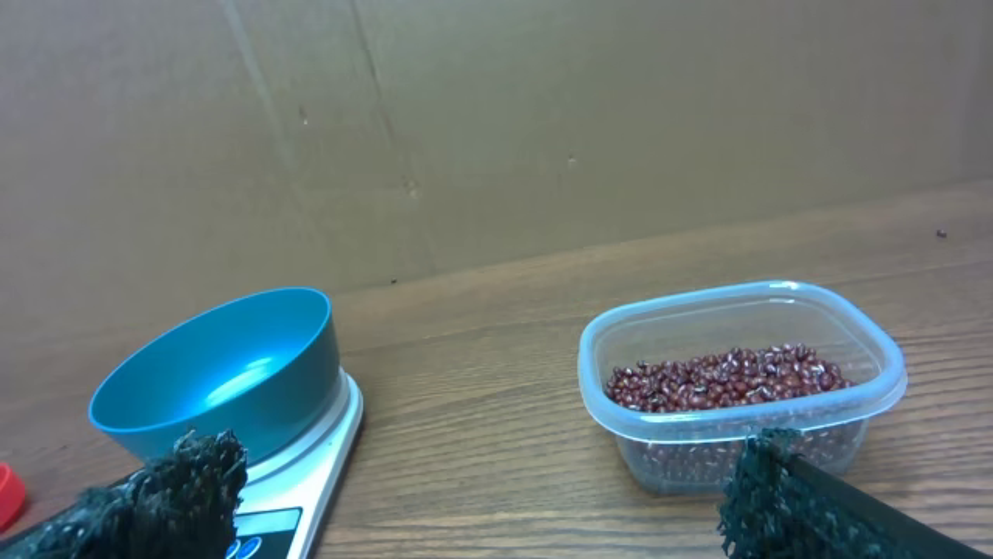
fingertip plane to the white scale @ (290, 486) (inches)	6.8
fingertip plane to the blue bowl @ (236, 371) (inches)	11.3
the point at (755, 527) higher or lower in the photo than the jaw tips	lower
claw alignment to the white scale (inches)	5.3 left / 7.6 down
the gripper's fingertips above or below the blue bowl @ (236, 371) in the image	below
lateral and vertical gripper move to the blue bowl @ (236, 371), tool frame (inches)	8.8 left / 7.2 down
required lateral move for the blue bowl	left
